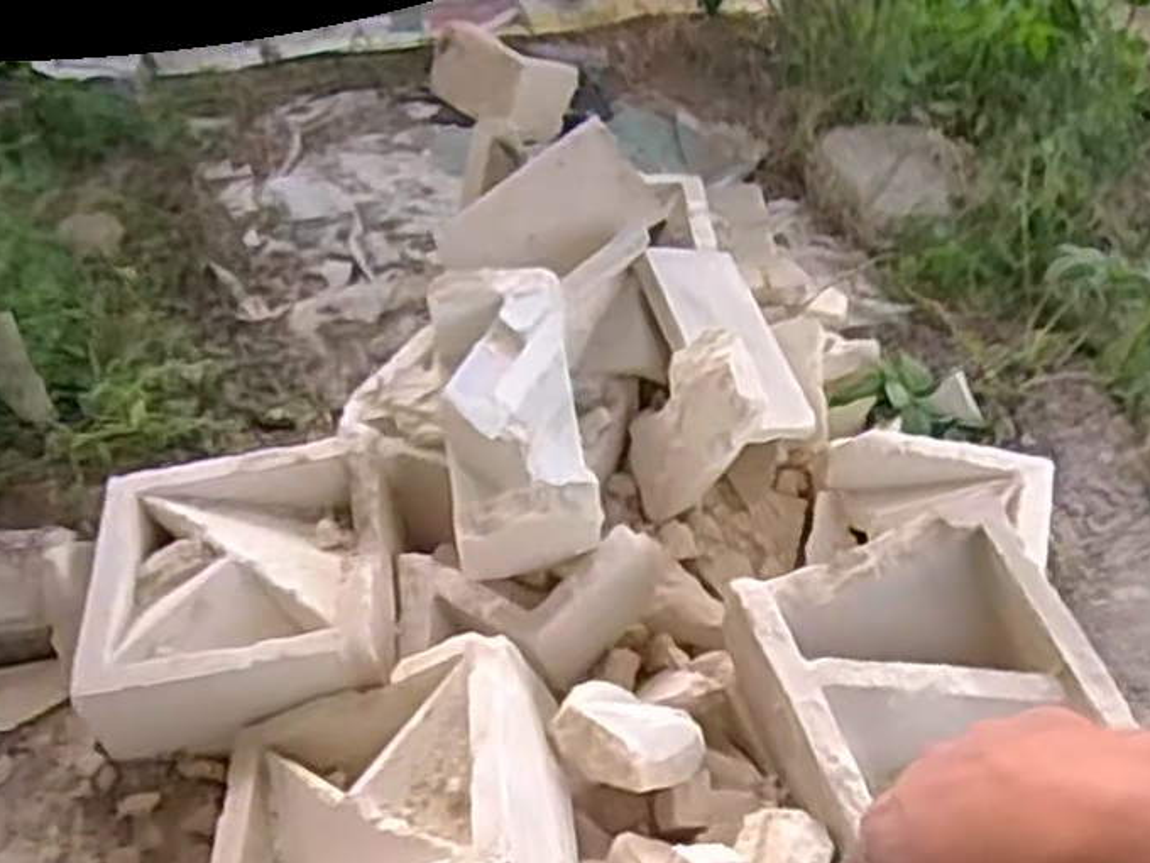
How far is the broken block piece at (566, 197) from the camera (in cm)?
108.8
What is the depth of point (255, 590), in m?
0.85
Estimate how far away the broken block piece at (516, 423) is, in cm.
89.7
